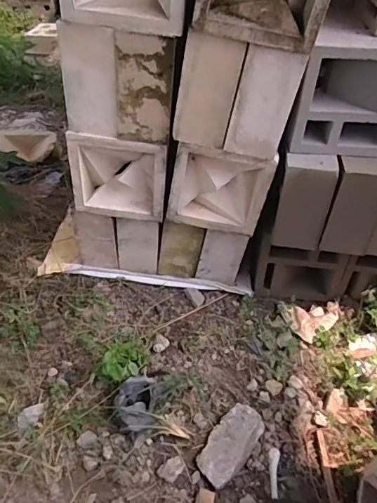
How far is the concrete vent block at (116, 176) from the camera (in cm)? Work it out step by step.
Opposite edges: (70, 176), (165, 176)
True size ~ 20.2 cm
Size in pixels = 165 - 70 = 95 px
Focal length ~ 430 px
Distance from the camera = focal length * true size / size in pixels = 430 * 20.2 / 95 = 91.4 cm
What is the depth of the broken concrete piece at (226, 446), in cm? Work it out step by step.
Opposite edges: (253, 408), (208, 480)
True size ~ 16.8 cm
Size in pixels = sqrt((253 - 208)**2 + (480 - 408)**2) = 85 px
Distance from the camera = focal length * true size / size in pixels = 430 * 16.8 / 85 = 85.0 cm
